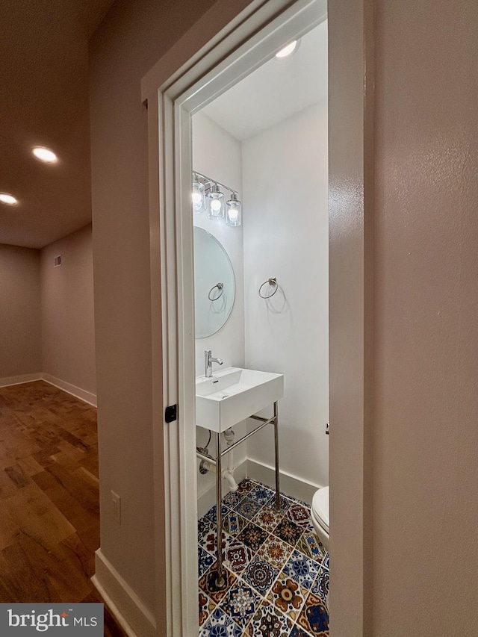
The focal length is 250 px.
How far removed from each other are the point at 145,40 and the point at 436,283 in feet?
4.16

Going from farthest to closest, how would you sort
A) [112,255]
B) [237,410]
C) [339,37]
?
[237,410]
[112,255]
[339,37]

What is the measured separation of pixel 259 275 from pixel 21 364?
515cm

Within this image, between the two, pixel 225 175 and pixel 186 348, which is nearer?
pixel 186 348

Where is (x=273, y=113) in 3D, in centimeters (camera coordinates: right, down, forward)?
(25, -145, 178)

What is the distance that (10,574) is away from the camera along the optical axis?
1.28m

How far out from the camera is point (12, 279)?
459 centimetres

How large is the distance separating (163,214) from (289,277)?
3.86ft

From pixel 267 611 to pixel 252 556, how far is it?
261 millimetres

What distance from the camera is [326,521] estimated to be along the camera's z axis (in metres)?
1.08

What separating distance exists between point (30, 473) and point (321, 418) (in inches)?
97.2

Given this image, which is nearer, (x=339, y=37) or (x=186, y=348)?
(x=339, y=37)

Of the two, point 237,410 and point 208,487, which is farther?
point 208,487

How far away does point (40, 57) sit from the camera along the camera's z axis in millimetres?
1194

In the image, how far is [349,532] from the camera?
0.47 m

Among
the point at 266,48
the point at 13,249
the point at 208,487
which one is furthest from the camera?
the point at 13,249

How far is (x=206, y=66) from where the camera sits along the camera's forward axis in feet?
2.53

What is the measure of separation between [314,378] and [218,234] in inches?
49.5

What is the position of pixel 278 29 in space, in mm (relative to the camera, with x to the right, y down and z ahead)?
(103, -745, 649)

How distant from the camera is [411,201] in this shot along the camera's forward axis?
424mm

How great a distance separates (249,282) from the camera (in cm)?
207

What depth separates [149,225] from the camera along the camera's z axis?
0.92 metres

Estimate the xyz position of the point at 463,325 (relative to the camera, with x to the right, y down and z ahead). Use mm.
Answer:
(339, 10, 381)
